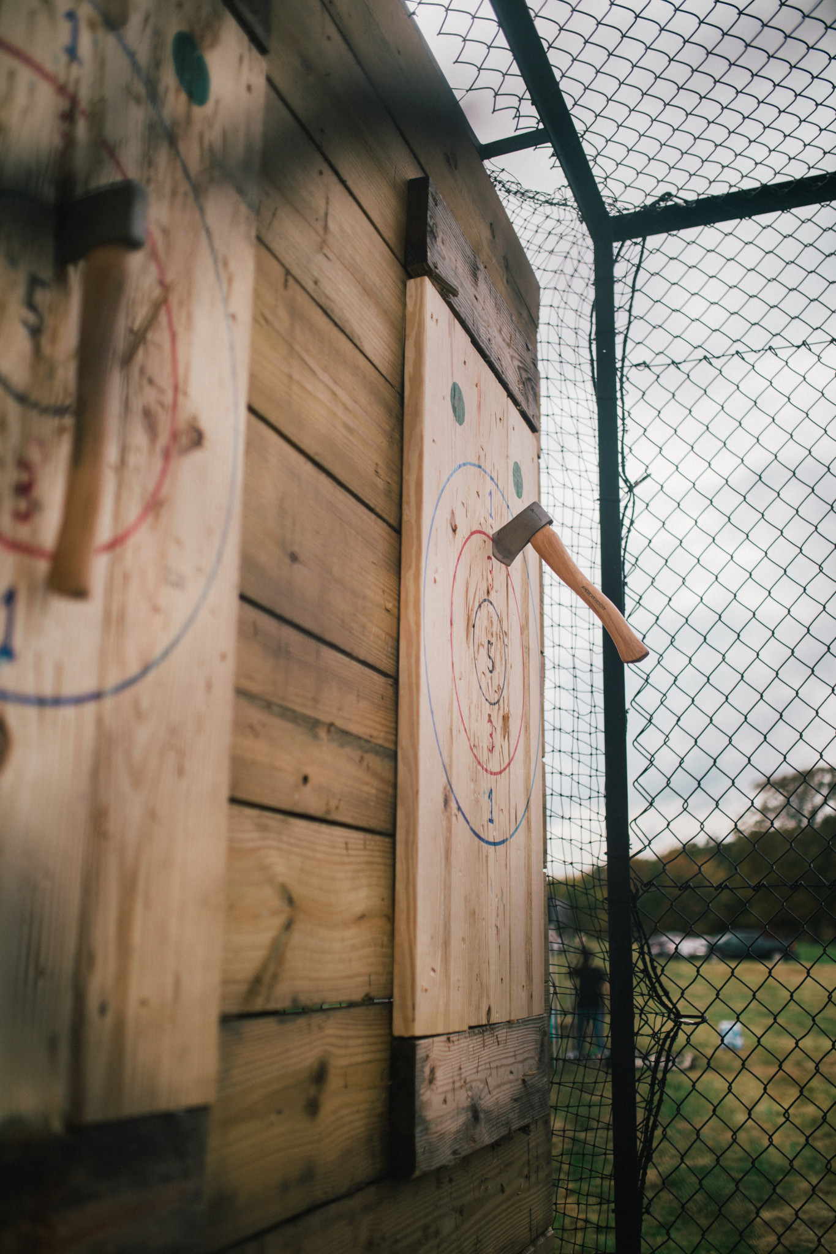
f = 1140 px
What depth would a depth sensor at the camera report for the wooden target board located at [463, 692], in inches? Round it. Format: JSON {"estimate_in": 71}
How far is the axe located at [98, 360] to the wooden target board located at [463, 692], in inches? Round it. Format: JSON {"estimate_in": 37}
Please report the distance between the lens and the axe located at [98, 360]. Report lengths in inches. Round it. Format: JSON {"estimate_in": 39}
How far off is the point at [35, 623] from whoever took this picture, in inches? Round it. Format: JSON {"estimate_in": 38}
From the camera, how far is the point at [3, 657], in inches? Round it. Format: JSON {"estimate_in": 37}
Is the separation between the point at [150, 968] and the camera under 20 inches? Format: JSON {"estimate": false}
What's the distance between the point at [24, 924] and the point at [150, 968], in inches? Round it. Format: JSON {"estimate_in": 6}
